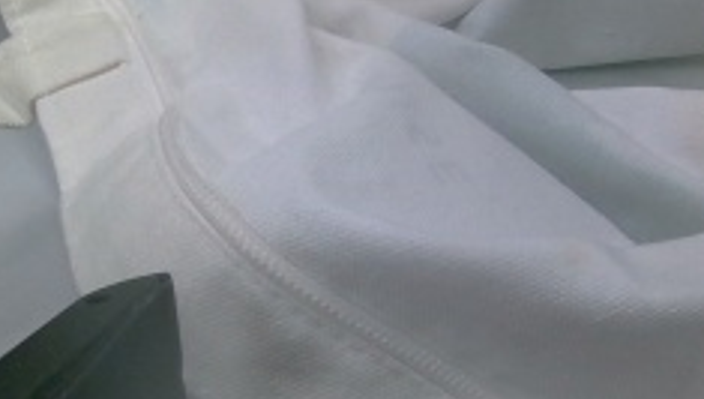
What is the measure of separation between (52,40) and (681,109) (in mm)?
181

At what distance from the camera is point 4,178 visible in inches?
10.77

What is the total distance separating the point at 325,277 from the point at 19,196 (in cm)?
19.1

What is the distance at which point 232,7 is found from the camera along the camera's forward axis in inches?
7.52

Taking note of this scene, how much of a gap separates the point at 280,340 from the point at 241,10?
0.347ft

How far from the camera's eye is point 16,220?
25.6 cm

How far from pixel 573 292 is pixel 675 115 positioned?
94mm

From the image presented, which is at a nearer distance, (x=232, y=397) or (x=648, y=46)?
(x=232, y=397)

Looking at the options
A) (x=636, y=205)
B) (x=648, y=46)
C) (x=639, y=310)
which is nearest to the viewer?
(x=639, y=310)

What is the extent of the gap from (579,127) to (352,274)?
91mm

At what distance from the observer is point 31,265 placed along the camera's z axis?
0.238 meters

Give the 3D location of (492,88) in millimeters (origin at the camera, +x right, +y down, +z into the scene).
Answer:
(40, -31, 182)

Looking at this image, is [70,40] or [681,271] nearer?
[681,271]

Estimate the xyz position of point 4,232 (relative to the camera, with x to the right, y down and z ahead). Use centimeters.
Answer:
(-12.6, 1.3, 25.3)

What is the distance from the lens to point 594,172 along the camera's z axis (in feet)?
0.570

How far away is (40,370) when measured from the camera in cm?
6.9

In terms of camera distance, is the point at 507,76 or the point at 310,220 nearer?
the point at 310,220

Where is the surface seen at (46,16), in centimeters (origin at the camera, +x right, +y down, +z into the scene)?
(-8.8, -5.3, 20.6)

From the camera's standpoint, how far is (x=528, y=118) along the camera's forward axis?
179 millimetres

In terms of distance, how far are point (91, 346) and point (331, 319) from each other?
5.1cm

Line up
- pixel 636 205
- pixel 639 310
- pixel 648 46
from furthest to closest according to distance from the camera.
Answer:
pixel 648 46 → pixel 636 205 → pixel 639 310

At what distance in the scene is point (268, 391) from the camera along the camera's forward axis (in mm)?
120

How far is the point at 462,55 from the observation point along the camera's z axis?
0.608ft
